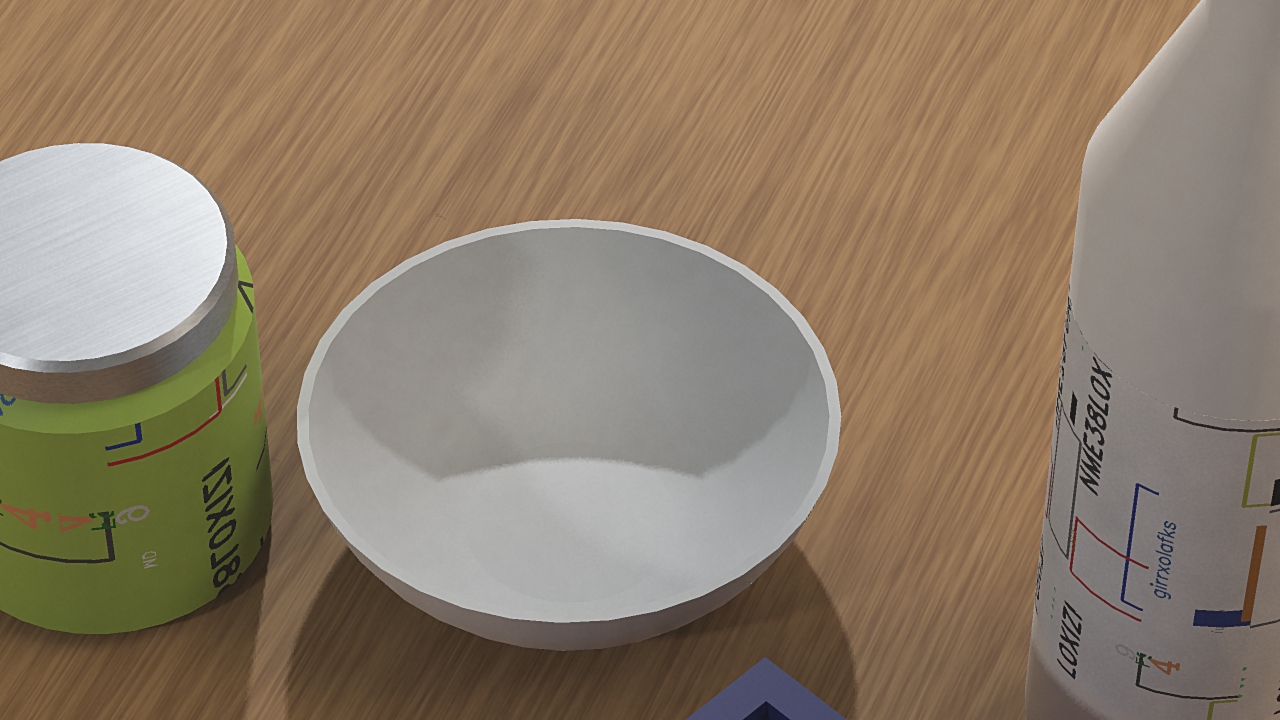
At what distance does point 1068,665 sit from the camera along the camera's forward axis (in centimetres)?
102.0

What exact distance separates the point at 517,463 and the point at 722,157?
13.3cm

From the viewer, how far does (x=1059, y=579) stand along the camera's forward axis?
1007 millimetres

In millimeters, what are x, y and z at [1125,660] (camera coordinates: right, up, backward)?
(115, -71, -1001)

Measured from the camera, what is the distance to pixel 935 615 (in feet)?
3.563

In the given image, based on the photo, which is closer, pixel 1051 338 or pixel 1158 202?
pixel 1158 202

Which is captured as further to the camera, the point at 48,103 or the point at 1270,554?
the point at 48,103

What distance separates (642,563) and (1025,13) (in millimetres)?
244

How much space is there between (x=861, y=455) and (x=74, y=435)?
22.3cm

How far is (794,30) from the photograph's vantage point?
48.72 inches

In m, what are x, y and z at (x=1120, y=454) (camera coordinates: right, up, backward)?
(0.109, -0.021, -0.955)

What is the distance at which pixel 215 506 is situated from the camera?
3.476ft

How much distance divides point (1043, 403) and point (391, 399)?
0.177m

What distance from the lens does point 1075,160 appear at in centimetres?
120.1

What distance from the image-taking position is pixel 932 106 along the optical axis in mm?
1216

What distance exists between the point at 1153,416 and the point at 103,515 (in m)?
0.269

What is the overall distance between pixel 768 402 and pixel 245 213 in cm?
17.5

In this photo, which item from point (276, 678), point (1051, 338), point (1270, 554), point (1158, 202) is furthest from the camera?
point (1051, 338)

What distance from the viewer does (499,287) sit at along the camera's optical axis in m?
1.121

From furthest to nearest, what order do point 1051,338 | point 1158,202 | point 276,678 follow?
point 1051,338 > point 276,678 > point 1158,202

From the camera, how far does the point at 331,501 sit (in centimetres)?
105.1

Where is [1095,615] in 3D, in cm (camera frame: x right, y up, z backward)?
(10.8, -6.1, -99.8)

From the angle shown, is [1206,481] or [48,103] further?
[48,103]
